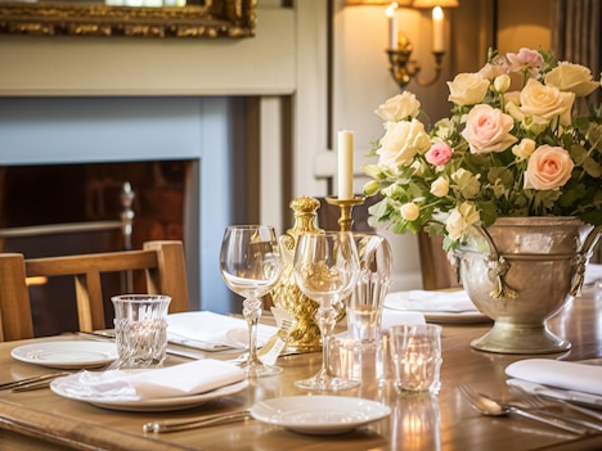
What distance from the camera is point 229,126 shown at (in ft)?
14.4

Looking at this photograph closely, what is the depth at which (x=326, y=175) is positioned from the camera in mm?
4465

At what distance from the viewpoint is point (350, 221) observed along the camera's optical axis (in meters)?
2.16

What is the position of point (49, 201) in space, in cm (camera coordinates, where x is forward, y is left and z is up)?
(420, 81, 8)

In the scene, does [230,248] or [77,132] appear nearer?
[230,248]

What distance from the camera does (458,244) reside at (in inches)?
88.4

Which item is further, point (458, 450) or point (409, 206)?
point (409, 206)

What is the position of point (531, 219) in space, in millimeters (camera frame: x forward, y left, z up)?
(2126, -372, 10)

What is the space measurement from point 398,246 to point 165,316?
9.28 feet

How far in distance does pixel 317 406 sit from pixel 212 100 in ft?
9.10

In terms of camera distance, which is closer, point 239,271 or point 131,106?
point 239,271

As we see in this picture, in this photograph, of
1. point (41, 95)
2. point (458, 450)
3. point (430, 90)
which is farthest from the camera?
point (430, 90)

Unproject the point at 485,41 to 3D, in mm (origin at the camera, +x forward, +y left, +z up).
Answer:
(4958, -694, 692)

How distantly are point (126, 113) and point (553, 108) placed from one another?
2.28 metres

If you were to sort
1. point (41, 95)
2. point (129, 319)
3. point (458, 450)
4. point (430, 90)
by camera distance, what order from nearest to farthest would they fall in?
1. point (458, 450)
2. point (129, 319)
3. point (41, 95)
4. point (430, 90)

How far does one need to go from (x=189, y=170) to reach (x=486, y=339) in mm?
2294

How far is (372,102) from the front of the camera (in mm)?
4649

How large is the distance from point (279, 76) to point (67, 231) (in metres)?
0.86

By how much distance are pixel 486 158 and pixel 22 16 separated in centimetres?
200

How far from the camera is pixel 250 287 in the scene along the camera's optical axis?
2.04m

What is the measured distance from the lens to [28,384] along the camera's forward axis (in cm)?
188

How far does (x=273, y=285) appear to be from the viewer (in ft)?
6.76

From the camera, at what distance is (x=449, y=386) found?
1.90m
